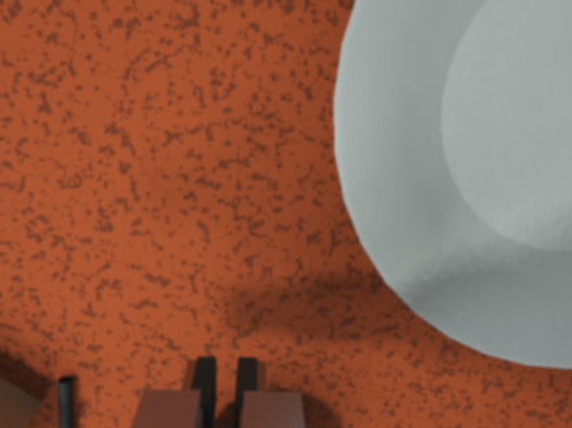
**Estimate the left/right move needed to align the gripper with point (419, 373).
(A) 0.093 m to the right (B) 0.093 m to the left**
A

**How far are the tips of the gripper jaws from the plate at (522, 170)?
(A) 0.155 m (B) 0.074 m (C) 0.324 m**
A

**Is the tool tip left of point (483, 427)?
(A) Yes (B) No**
A

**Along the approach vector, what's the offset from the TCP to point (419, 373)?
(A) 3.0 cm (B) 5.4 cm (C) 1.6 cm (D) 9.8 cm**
B

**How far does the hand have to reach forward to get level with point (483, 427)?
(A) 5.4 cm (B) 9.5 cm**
A

